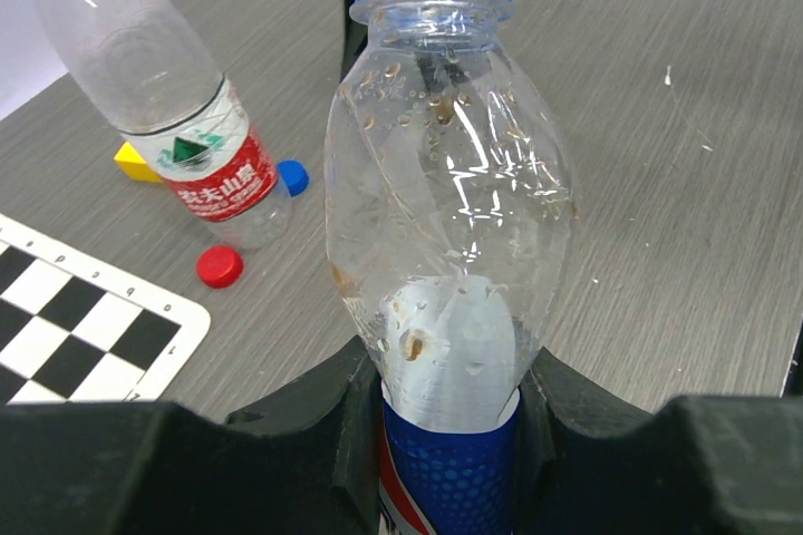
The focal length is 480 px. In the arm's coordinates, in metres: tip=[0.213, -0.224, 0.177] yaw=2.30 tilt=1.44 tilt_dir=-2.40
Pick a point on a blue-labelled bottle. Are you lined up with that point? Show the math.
Blue-labelled bottle: at (450, 223)
Spot straight below the gripper: (443, 327)
Gap right in the image ≈ 0.009 m
Gap up in the image ≈ -0.014 m (as if seen from straight overhead; perspective puts the point's pixel above the landing spot)
Image right, in the arm's axes = (cos(yaw), sin(yaw)) = (cos(2.30), sin(2.30)) = (-0.666, 0.746)
Image up, in the arm's axes = (-sin(yaw), cos(yaw)) = (-0.746, -0.666)
Move = gap right × image right + gap up × image up = 0.009 × (-0.666, 0.746) + (-0.014) × (-0.746, -0.666) = (0.004, 0.016) m
New position = tip + move = (0.213, -0.224) + (0.004, 0.016) = (0.217, -0.208) m
Distance to move = √(0.004² + 0.016²) = 0.016 m
Lined up (within 0.02 m)? 0.016 < 0.02, so yes
